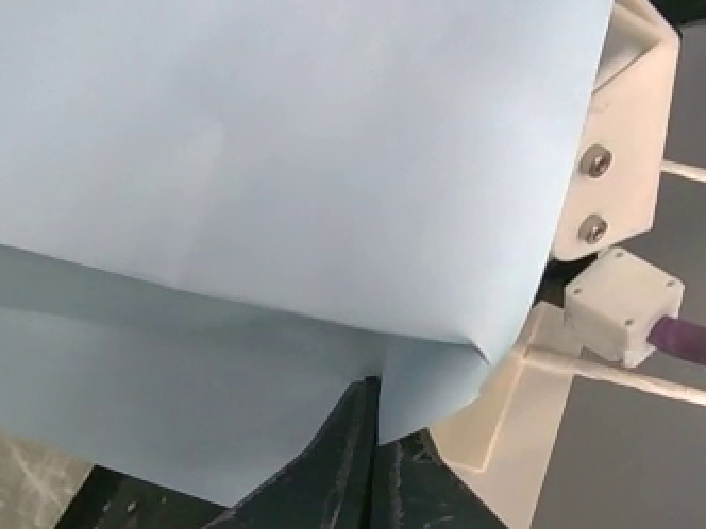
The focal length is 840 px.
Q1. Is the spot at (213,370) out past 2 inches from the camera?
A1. yes

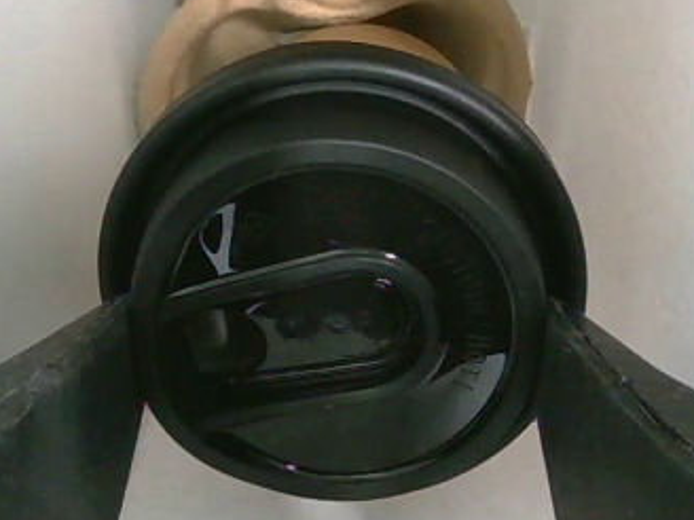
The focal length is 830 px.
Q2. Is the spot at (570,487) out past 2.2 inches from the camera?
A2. yes

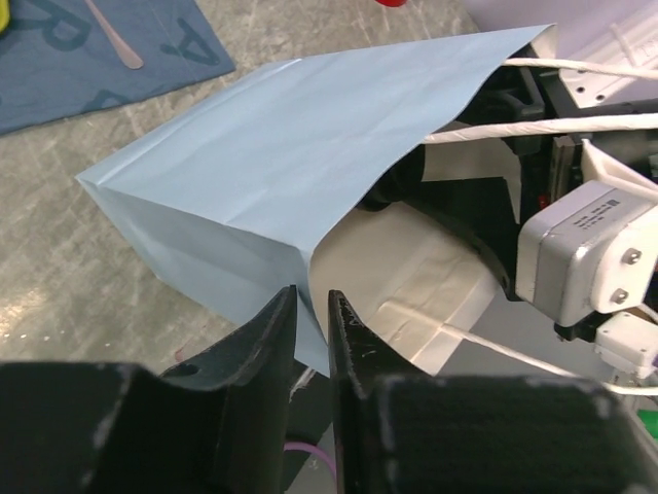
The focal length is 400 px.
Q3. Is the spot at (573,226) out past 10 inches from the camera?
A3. no

